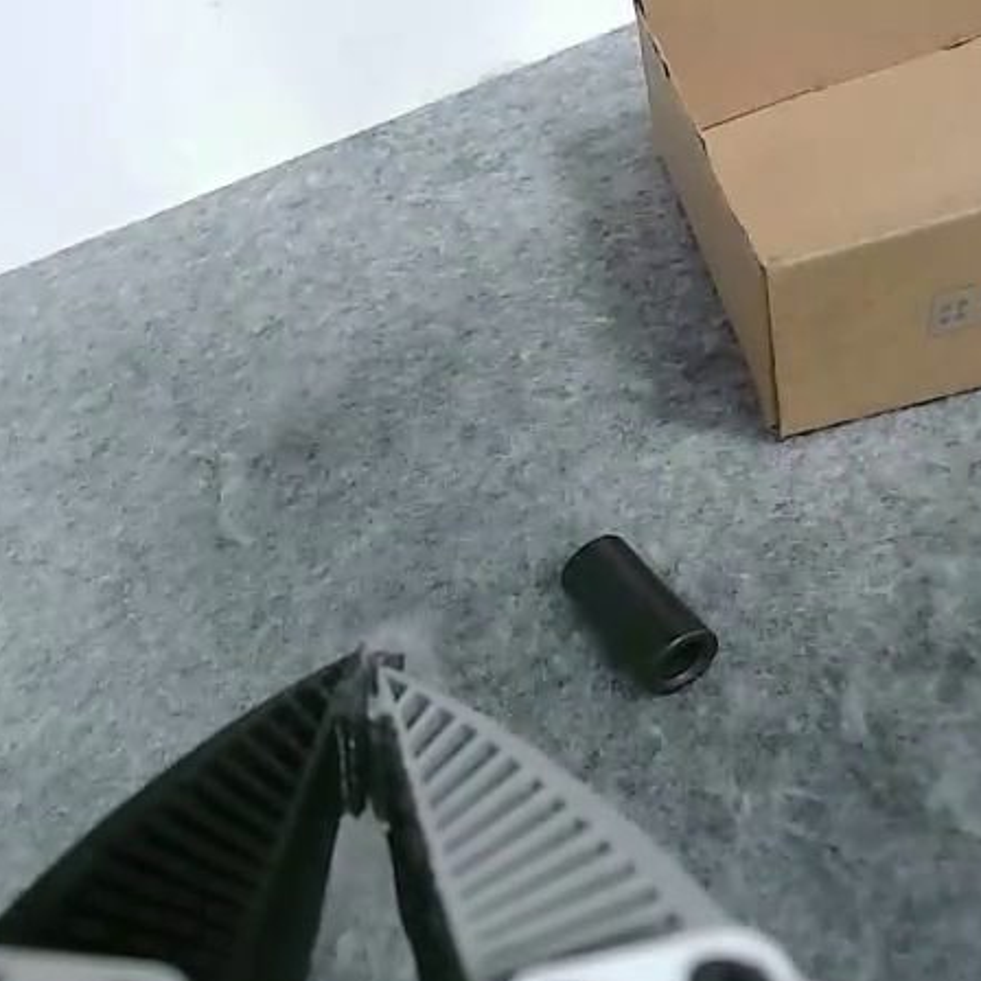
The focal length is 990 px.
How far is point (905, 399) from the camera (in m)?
0.23
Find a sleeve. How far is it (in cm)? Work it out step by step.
Pixel: (642, 618)
Edges: (572, 555), (695, 679)
Size in pixels = √((695 - 572)² + (679 - 555)²) = 175 px
Physical size ≈ 3.7 cm
Distance = focal length × physical size / size in pixels = 990 × 3.7 / 175 = 20.9 cm
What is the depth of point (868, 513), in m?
0.22
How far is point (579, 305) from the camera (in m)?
0.30
